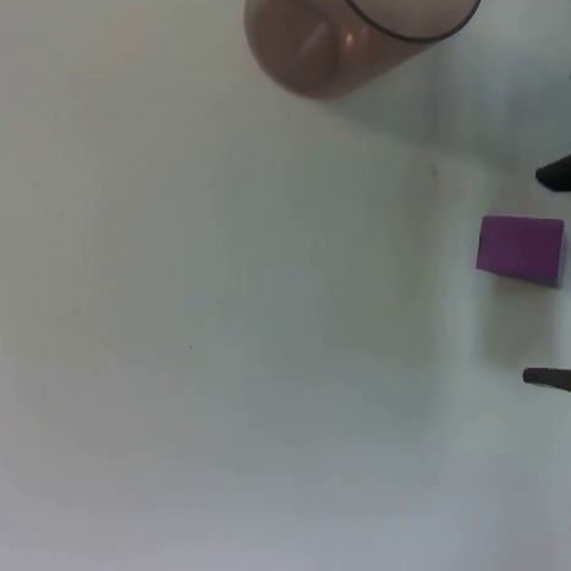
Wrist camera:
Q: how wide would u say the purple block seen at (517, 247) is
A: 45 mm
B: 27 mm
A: A
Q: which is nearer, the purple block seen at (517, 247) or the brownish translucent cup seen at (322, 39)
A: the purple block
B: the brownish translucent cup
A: B
